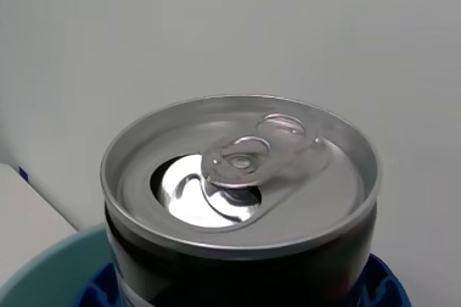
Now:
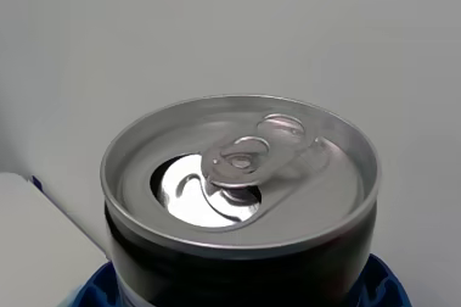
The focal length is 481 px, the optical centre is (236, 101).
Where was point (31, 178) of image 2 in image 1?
[17, 169]
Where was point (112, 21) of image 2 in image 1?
[101, 14]
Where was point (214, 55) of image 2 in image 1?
[193, 46]
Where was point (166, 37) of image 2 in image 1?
[149, 29]
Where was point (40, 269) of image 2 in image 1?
[23, 255]
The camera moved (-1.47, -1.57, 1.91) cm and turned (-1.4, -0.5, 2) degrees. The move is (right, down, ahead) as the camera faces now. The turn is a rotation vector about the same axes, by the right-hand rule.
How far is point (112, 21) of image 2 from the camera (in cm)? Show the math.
In image 1: (101, 14)
Lens distortion: small
With the camera's turn undone = (101, 14) rotated by (1.4, 0.5, -2) degrees = (102, 7)
Disparity in y = 7 − 21 = -14 px
Pixels from centre = 7 − 101 = -94 px
Depth = (focal length × move down − pixels from centre × move ahead) ÷ disparity = (481 × (-1.57) − (-94) × 1.91) ÷ (-14) = (-755.17 − (-179.54)) ÷ (-14) = -575.63 ÷ (-14) = 41.1 cm
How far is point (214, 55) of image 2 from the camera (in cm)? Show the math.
In image 1: (193, 46)
Lens distortion: small
With the camera's turn undone = (193, 46) rotated by (1.4, 0.5, -2) degrees = (195, 36)
Disparity in x = 195 − 214 = -19 px
Pixels from centre = 195 − 236 = -41 px
Depth = (focal length × move right − pixels from centre × move ahead) ÷ disparity = (481 × (-1.47) − (-41) × 1.91) ÷ (-19) = (-707.07 − (-78.31)) ÷ (-19) = -628.76 ÷ (-19) = 33.1 cm
